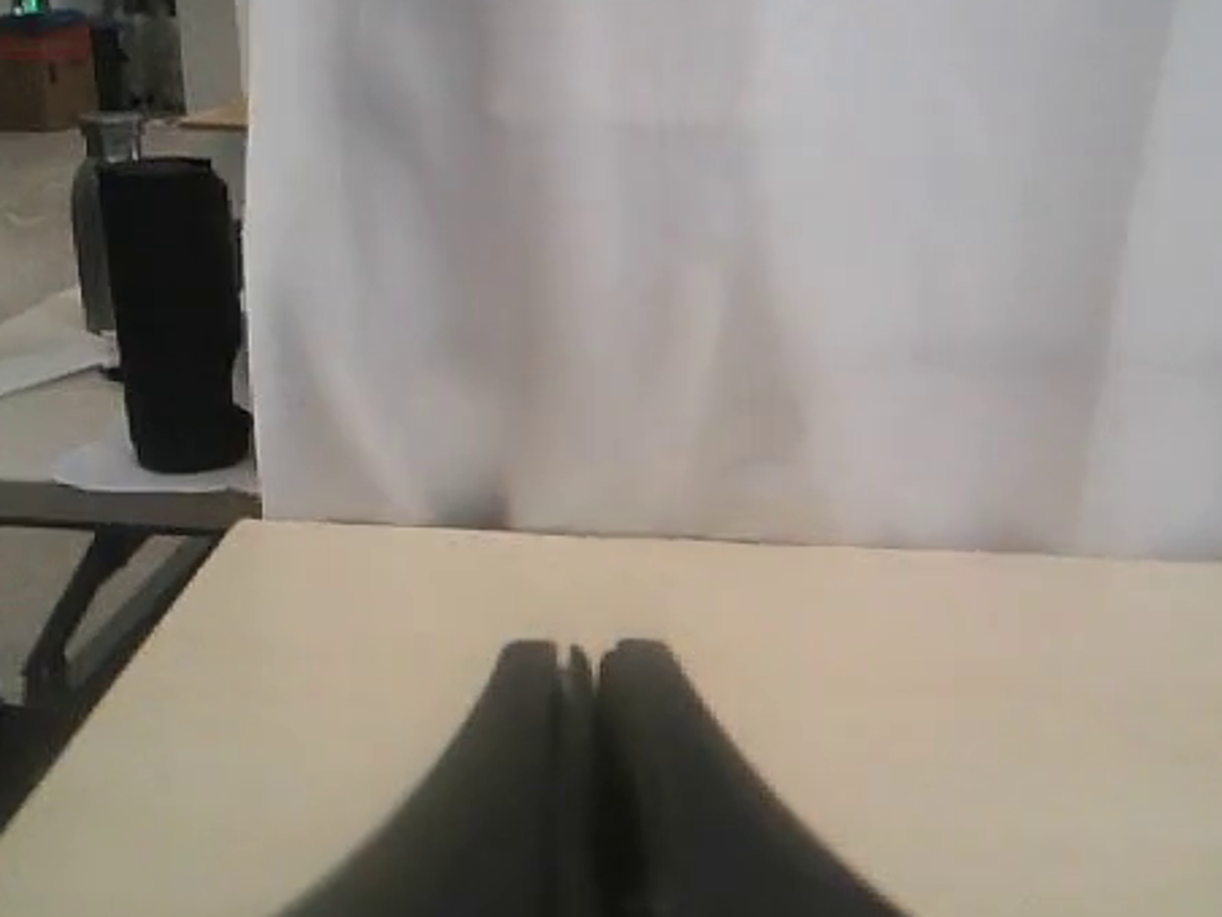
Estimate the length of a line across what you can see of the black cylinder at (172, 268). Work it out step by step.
Actual size ≈ 18.2 cm
Opposite edges: (160, 157), (196, 472)
Apparent size = √((196 - 160)² + (472 - 157)²) = 317 px
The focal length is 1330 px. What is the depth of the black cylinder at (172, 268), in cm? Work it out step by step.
Depth = focal length · actual size / apparent size = 1330 · 18.2 / 317 = 76.4 cm
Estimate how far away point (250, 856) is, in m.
0.46
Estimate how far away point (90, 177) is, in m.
0.85
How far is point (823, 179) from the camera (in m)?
0.60
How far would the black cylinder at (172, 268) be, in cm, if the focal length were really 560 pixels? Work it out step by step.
Depth = focal length · actual size / apparent size = 560 · 18.2 / 317 = 32.2 cm
